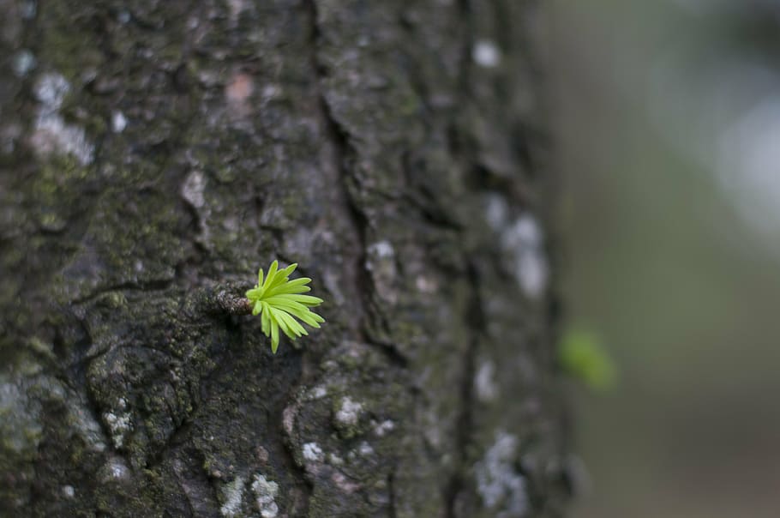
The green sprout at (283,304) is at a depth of 18 cm.
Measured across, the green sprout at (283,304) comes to 2 cm.
